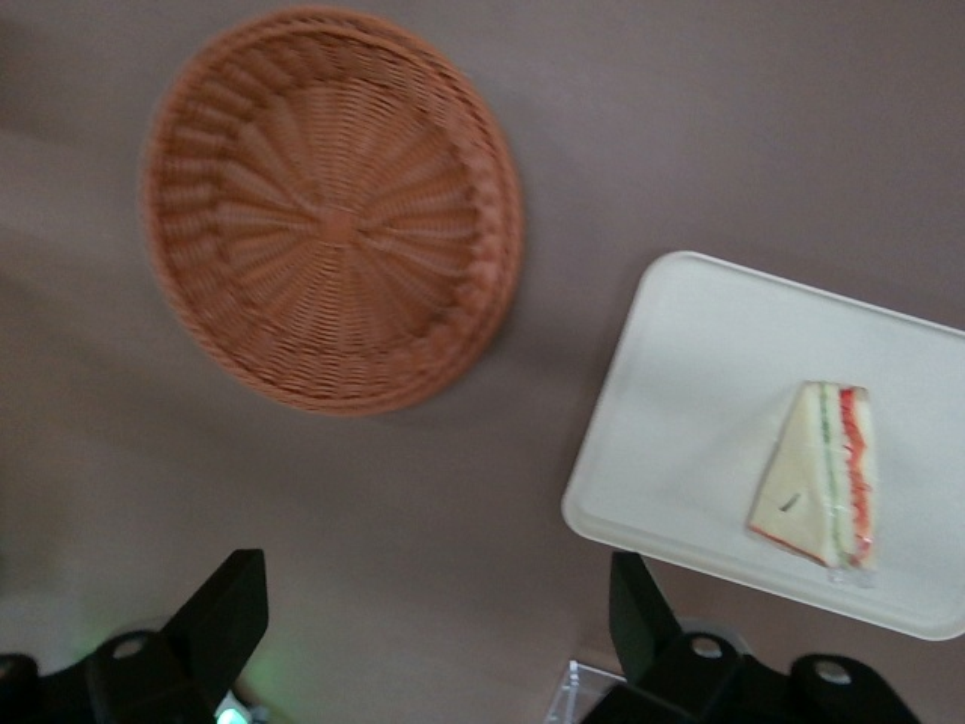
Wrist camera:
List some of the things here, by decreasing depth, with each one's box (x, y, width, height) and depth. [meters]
- clear plastic part: [543, 661, 81, 63]; 0.585 m
- white tray: [564, 252, 401, 388]; 0.478 m
- brown wicker basket: [145, 8, 377, 407]; 0.470 m

